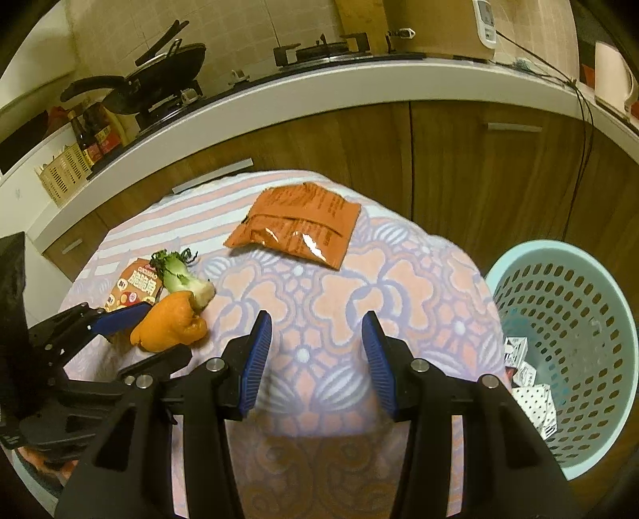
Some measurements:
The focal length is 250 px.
Could you estimate how far pixel (327, 120) is from the camera?
1. 29 centimetres
2. 57 centimetres
3. 40 centimetres
4. 20 centimetres
1.
Could you estimate how far pixel (143, 308) is from the camera?
1. 11 centimetres
2. 17 centimetres
3. 26 centimetres
2.
Could you estimate how far pixel (341, 357) is from the camera?
1. 22 centimetres
2. 8 centimetres
3. 14 centimetres
3.
Could you estimate how far pixel (194, 381) is from the camera?
1. 7 centimetres
2. 2 centimetres
3. 13 centimetres
4. 3 centimetres
1.
Could you estimate how far pixel (354, 321) is from the camera?
1. 30 centimetres
2. 15 centimetres
2.
Could you estimate how far pixel (479, 150) is from the camera?
1. 62 centimetres
2. 31 centimetres
3. 16 centimetres
4. 124 centimetres
2.
How far off is pixel (308, 259) from whoever took this picture?
1. 132 centimetres
2. 35 centimetres
3. 68 centimetres
4. 18 centimetres
4.
